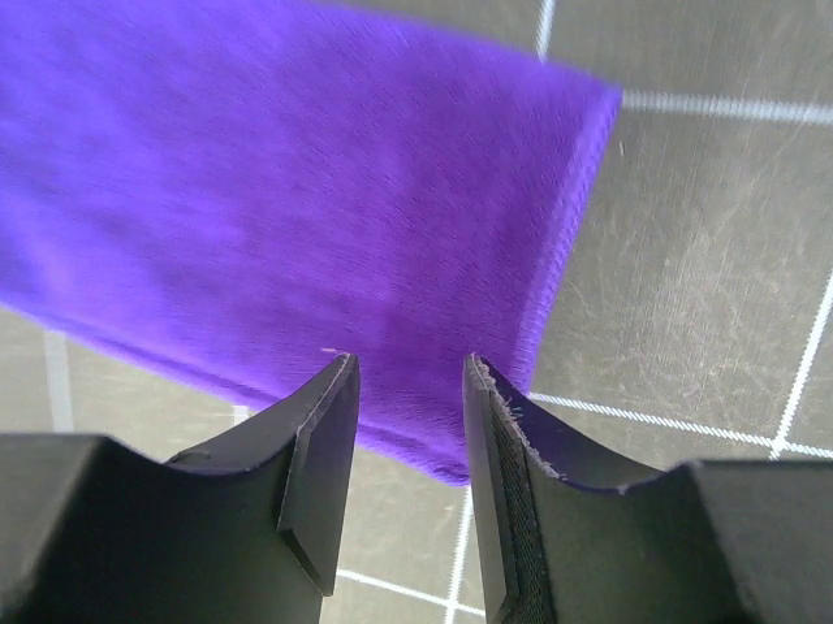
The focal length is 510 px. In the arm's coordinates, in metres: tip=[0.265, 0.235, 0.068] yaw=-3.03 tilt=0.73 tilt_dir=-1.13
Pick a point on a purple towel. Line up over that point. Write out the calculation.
Purple towel: pixel (253, 189)
Going straight down, the gripper lands at: (440, 341)
Offset right in the picture ~ -0.074 m
Offset up in the picture ~ 0.055 m
Picture right, in the arm's axes = (cos(yaw), sin(yaw)) = (cos(-3.03), sin(-3.03)) = (-0.994, -0.111)
Picture up, in the arm's axes = (-sin(yaw), cos(yaw)) = (0.111, -0.994)
Move = offset right * picture right + offset up * picture up = -0.074 * (-0.994, -0.111) + 0.055 * (0.111, -0.994) = (0.080, -0.046) m
Target = tip + move = (0.265, 0.235) + (0.080, -0.046) = (0.345, 0.189) m
Distance to move = sqrt(0.080**2 + (-0.046)**2) = 0.092 m
Lined up to begin with (within 0.02 m)? 0.092 >= 0.02, so no
